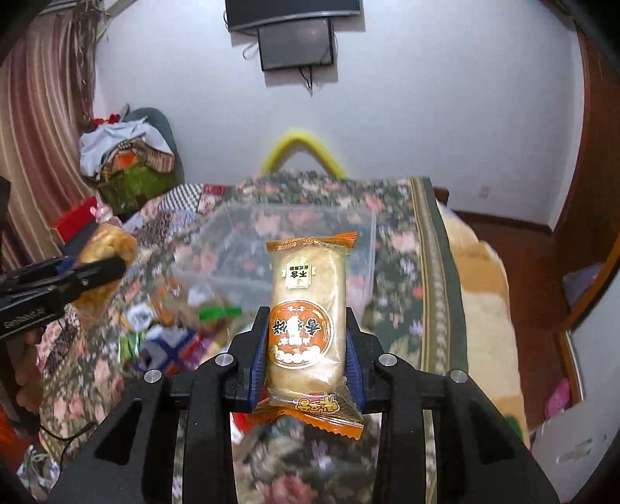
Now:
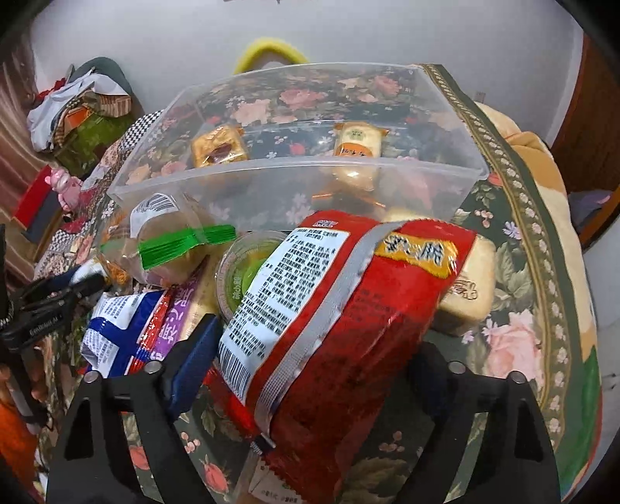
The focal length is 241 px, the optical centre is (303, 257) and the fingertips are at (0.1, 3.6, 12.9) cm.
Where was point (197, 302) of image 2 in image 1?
[216, 342]
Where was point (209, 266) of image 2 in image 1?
[225, 326]
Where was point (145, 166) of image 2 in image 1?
[190, 250]
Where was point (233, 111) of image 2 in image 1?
[254, 222]
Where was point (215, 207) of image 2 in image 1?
[232, 295]
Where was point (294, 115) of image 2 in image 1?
[294, 232]
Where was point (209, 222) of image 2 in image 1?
[228, 304]
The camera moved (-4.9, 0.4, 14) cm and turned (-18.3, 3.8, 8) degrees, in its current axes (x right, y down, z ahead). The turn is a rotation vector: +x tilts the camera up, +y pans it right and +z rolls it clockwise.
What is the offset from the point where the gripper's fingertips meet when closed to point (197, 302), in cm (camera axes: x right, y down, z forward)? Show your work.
Same point in image 1: (216, 342)
Lens distortion: too large to triangulate
Estimated depth: about 13.2 cm
Right of the camera: about -6.3 cm
Down from the camera: about 2.7 cm
Offset = (right, down, depth) - fingertips = (-6.3, 2.7, 13.2) - (0.1, 3.6, 12.9) = (-6.4, -0.9, 0.3) cm
Would the fingertips close on that exact spot? no
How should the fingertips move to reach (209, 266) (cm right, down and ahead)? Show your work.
Same point in image 1: (225, 326)
Lens distortion: small
Without the rotation = (225, 326) rotated by (18.3, -3.8, -8) degrees = (216, 259)
Disparity in x = 216 - 209 = 7 px, too small to triangulate
Estimated depth: about 14.3 cm
Right of the camera: about -5.9 cm
Down from the camera: about 0.6 cm
Offset = (right, down, depth) - fingertips = (-5.9, 0.6, 14.3) - (0.1, 3.6, 12.9) = (-6.0, -3.0, 1.4) cm
Would the fingertips close on that exact spot? no
